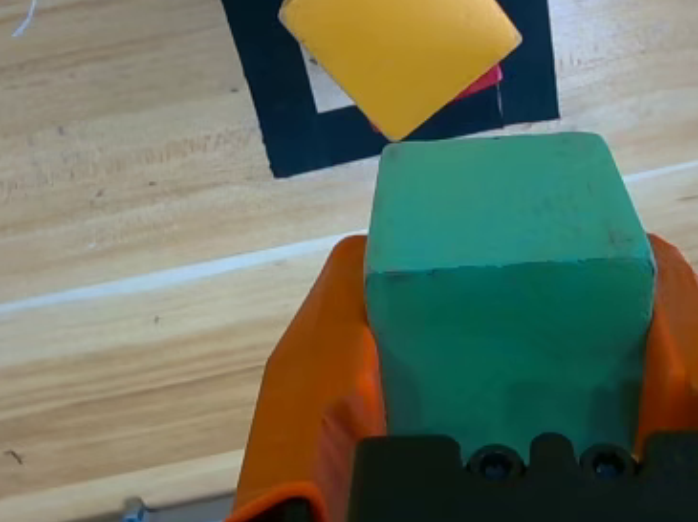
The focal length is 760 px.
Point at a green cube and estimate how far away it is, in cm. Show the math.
Position in the image: (503, 280)
Edges: (368, 300), (656, 290)
Apparent size = √((656 − 368)² + (300 − 290)²) = 288 px
True size ≈ 4.3 cm
Depth = focal length × true size ÷ apparent size = 760 × 4.3 ÷ 288 = 11.3 cm
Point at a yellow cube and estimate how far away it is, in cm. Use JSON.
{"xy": [400, 12], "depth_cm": 16.1}
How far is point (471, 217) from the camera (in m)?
0.121
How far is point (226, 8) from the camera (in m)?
0.235
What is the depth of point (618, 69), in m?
0.259
